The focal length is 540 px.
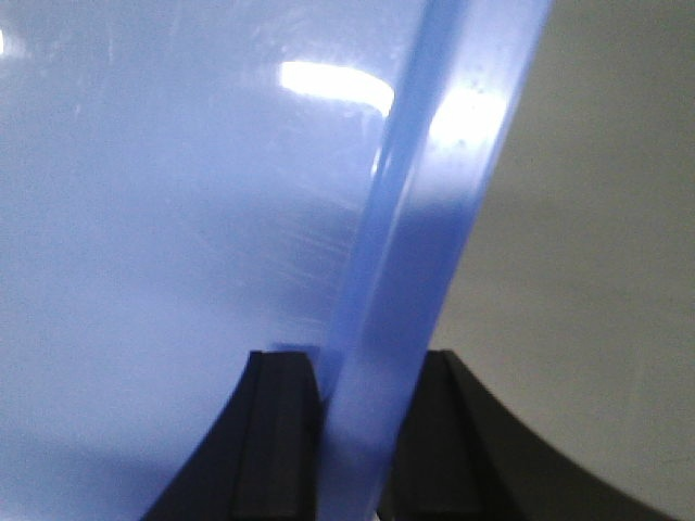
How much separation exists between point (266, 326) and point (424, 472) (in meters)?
0.08

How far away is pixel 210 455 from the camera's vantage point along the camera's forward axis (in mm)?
77

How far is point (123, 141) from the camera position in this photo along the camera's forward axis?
0.453 ft

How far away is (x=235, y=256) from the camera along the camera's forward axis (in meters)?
0.14

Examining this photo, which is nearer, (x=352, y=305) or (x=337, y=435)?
(x=337, y=435)

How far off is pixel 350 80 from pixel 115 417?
11.2cm

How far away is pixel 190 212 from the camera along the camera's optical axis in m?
0.14

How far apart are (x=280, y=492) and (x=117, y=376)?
0.10 metres

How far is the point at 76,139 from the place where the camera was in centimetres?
13.8

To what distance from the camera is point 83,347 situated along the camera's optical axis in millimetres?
147

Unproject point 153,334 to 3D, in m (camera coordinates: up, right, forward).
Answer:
(-0.025, -0.051, 0.144)

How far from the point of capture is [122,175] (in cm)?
13.9

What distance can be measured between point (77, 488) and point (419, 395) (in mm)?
121

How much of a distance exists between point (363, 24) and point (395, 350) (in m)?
0.08

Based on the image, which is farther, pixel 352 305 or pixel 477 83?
pixel 352 305

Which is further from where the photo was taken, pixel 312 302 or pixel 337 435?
pixel 312 302

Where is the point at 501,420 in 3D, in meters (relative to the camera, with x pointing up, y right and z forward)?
(-0.027, 0.023, 0.082)

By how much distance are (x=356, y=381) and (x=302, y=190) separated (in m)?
0.06

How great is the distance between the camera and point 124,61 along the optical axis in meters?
0.13

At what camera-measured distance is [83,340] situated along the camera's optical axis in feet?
0.48

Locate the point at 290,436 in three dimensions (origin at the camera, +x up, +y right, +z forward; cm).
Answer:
(-2.9, -0.8, 8.0)
